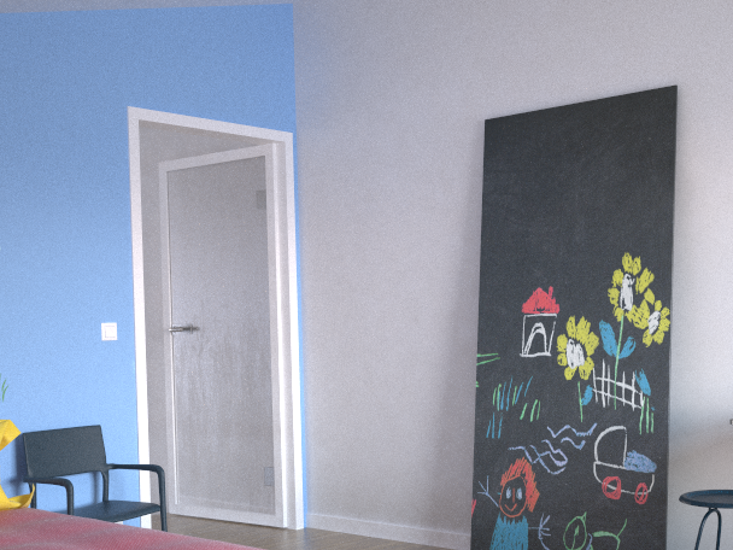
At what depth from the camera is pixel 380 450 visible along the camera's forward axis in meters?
5.38

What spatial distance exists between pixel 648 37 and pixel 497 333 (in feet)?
4.59

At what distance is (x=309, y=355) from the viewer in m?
5.75

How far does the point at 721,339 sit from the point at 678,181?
2.18 ft

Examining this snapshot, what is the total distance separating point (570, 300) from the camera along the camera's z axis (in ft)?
14.8

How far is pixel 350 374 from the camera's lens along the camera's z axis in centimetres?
554

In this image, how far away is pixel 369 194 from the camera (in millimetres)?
5465

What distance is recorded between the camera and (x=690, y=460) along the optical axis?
4224 millimetres

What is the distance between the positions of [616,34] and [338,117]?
5.40ft

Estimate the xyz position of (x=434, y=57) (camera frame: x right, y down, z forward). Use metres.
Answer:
(0.33, -1.04, 5.19)

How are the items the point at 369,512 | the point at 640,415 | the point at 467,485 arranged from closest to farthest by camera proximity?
the point at 640,415 < the point at 467,485 < the point at 369,512

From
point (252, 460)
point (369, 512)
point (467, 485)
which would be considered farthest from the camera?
point (252, 460)

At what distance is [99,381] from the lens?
15.9ft

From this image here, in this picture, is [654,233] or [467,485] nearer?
[654,233]

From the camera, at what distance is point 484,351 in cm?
478

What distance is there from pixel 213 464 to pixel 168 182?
166 cm

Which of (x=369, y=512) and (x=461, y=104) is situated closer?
(x=461, y=104)

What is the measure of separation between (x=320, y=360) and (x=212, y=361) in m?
0.73

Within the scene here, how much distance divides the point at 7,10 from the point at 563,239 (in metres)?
2.52

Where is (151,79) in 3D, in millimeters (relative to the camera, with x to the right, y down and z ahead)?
(-1015, -922, 5173)

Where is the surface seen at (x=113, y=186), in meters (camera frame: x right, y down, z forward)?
(-1.15, -0.40, 4.98)

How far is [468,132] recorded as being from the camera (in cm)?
504

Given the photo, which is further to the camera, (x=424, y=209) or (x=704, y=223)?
(x=424, y=209)
